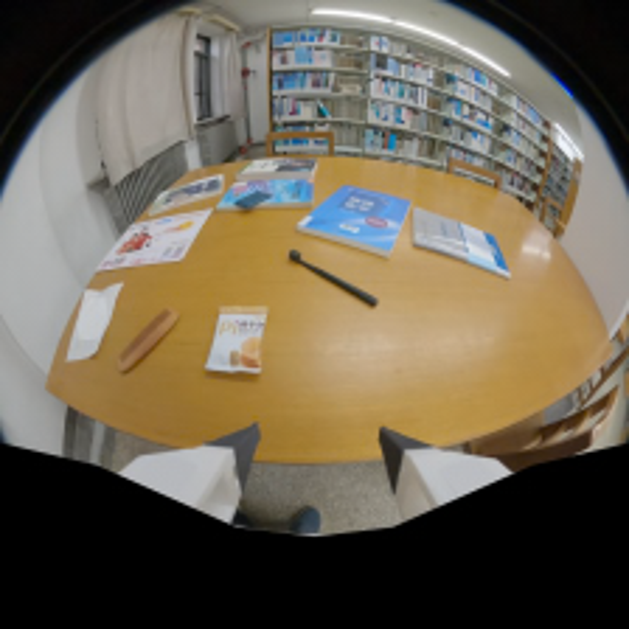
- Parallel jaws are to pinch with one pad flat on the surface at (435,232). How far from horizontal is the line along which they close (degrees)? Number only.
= 90
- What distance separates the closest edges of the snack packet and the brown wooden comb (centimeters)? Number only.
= 7
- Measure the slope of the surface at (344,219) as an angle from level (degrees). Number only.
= 0
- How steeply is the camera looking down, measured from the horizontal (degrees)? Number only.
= 51
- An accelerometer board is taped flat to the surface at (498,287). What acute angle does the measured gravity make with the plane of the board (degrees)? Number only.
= 90
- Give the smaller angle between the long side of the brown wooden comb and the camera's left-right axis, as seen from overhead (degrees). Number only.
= 56
